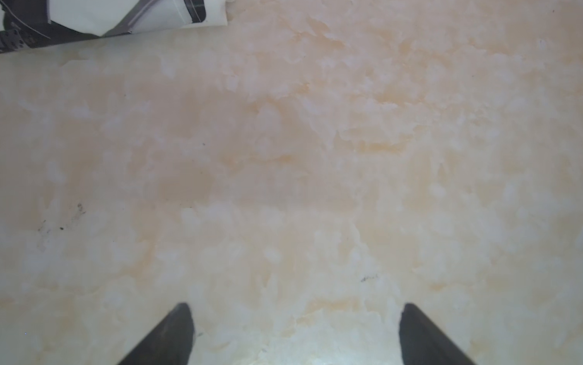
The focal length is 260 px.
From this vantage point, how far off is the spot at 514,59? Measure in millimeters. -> 289 millimeters
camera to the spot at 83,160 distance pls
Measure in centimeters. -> 24.4 centimeters
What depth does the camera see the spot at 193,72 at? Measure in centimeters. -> 26.4 centimeters
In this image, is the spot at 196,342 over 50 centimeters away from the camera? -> nope
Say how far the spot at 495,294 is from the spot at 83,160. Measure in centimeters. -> 40.4 centimeters
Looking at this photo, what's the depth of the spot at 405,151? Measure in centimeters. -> 26.4 centimeters
